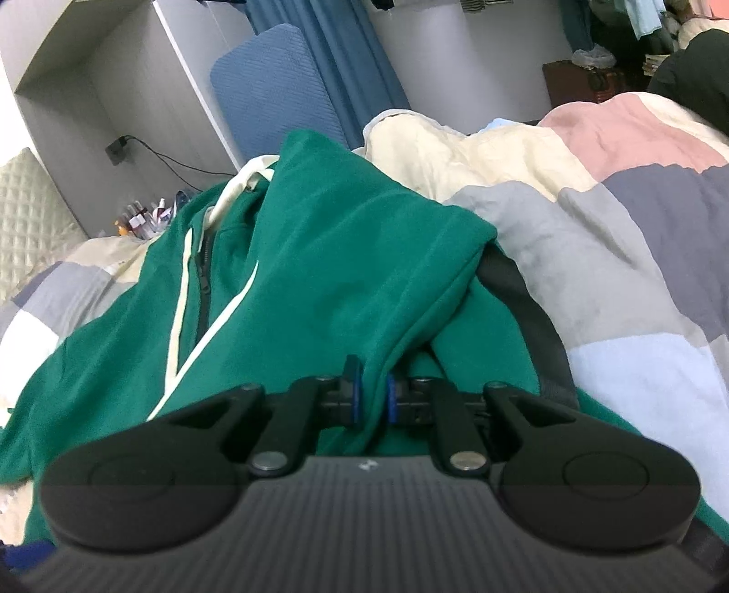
The 3D distance between the spot at pixel 414,364 and the spot at pixel 148,340 comes to 30.5 centimetres.
The spot at pixel 449,196 lies at roughly 26.3 centimetres from the camera.
Measured from the camera, the spot at pixel 192,173 is 112.5 centimetres away.
